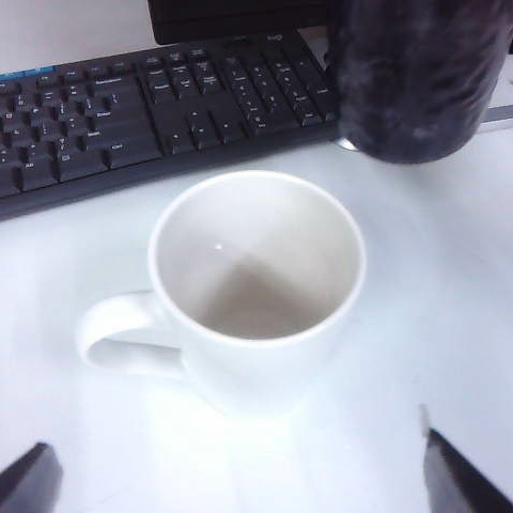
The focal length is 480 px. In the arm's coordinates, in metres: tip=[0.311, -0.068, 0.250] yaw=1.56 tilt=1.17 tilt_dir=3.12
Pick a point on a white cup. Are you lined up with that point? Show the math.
White cup: at (257, 255)
Going straight down, the gripper lands: below the image
Gap right in the image ~ -0.001 m
Gap up in the image ~ 0.129 m
Image right, in the arm's axes = (cos(yaw), sin(yaw)) = (cos(1.56), sin(1.56)) = (0.011, 1.000)
Image up, in the arm's axes = (-sin(yaw), cos(yaw)) = (-1.000, 0.011)
Move = gap right * image right + gap up * image up = -0.001 * (0.011, 1.000) + 0.129 * (-1.000, 0.011) = (-0.129, 0.000) m
Target = tip + move = (0.311, -0.068) + (-0.129, 0.000) = (0.182, -0.068) m
Length of the move = sqrt((-0.129)**2 + 0.000**2) = 0.129 m
Lined up (within 0.02 m)? 0.129 >= 0.02, so no
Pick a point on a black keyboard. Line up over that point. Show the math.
Black keyboard: at (33, 139)
Going straight down, the gripper lands: below the image
Gap right in the image ~ -0.167 m
Gap up in the image ~ 0.250 m
Image right, in the arm's axes = (cos(yaw), sin(yaw)) = (cos(1.56), sin(1.56)) = (0.011, 1.000)
Image up, in the arm's axes = (-sin(yaw), cos(yaw)) = (-1.000, 0.011)
Move = gap right * image right + gap up * image up = -0.167 * (0.011, 1.000) + 0.250 * (-1.000, 0.011) = (-0.252, -0.164) m
Target = tip + move = (0.311, -0.068) + (-0.252, -0.164) = (0.059, -0.232) m
Length of the move = sqrt((-0.252)**2 + (-0.164)**2) = 0.301 m
Lined up already (within 0.02 m)? 0.301 >= 0.02, so no
